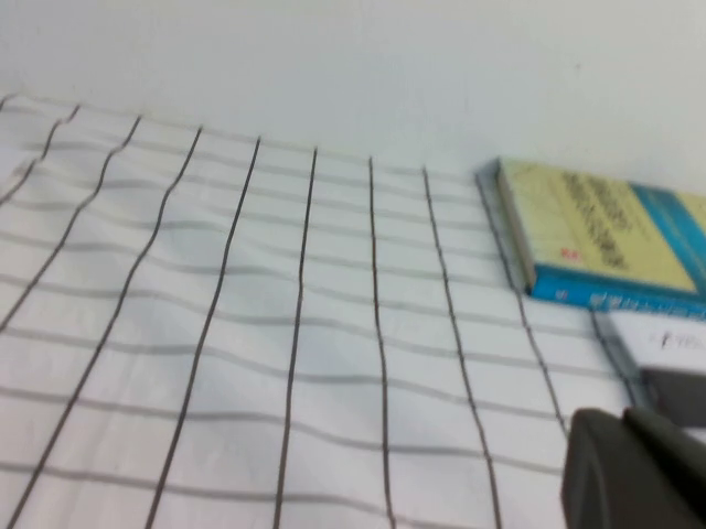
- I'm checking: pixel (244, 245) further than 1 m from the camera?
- no
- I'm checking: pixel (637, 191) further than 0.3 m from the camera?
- yes
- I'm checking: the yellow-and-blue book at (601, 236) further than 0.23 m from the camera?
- yes
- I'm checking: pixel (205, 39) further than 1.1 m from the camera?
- no
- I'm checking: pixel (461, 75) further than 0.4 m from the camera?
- yes
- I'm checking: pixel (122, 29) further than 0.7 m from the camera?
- no
